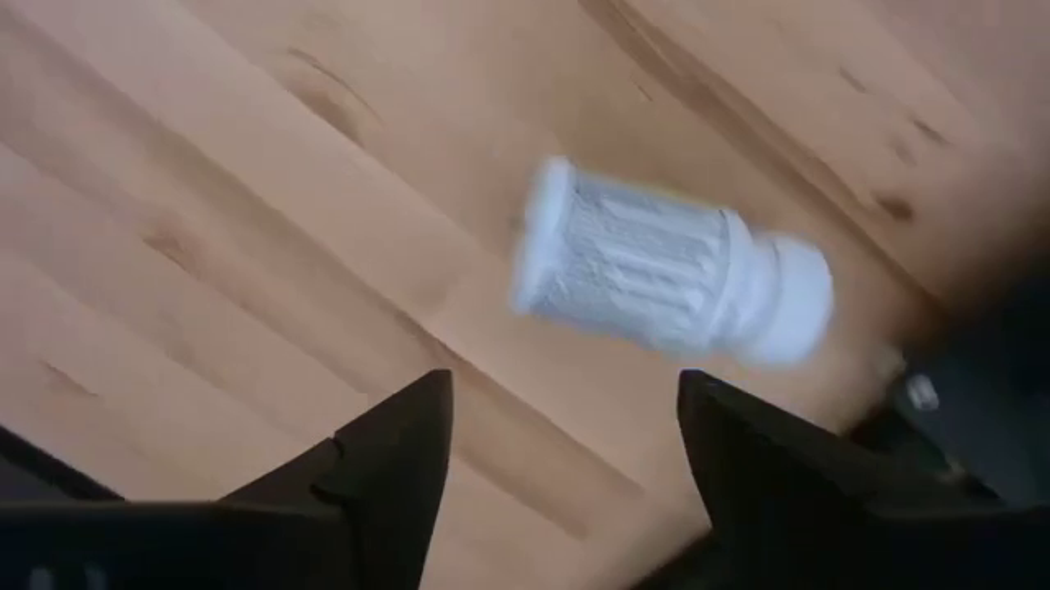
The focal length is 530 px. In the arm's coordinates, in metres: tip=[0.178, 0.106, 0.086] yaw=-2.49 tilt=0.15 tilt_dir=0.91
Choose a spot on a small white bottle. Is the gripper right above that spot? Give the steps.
Small white bottle: pixel (647, 267)
Going straight down, the gripper lands at: (581, 298)
Offset right in the picture ≈ 0.018 m
Offset up in the picture ≈ 0.009 m
Picture right, in the arm's axes = (cos(yaw), sin(yaw)) = (cos(-2.49), sin(-2.49)) = (-0.795, -0.606)
Picture up, in the arm's axes = (-sin(yaw), cos(yaw)) = (0.606, -0.795)
Move = offset right × picture right + offset up × picture up = 0.018 × (-0.795, -0.606) + 0.009 × (0.606, -0.795) = (-0.009, -0.018) m
New position = tip + move = (0.178, 0.106) + (-0.009, -0.018) = (0.169, 0.088) m
Distance to move = √((-0.009)² + (-0.018)²) = 0.02012 m
Lined up (within 0.02 m)? 0.02012 ≥ 0.02, so no
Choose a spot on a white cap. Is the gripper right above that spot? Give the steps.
White cap: pixel (789, 335)
Going straight down, the gripper lands at: (581, 298)
Offset right in the picture ≈ 0.063 m
Offset up in the picture ≈ -0.013 m
Picture right, in the arm's axes = (cos(yaw), sin(yaw)) = (cos(-2.49), sin(-2.49)) = (-0.795, -0.606)
Picture up, in the arm's axes = (-sin(yaw), cos(yaw)) = (0.606, -0.795)
Move = offset right × picture right + offset up × picture up = 0.063 × (-0.795, -0.606) + (-0.013) × (0.606, -0.795) = (-0.058, -0.028) m
New position = tip + move = (0.178, 0.106) + (-0.058, -0.028) = (0.120, 0.078) m
Distance to move = √((-0.058)² + (-0.028)²) = 0.064 m
Lined up (within 0.02 m)? 0.064 ≥ 0.02, so no
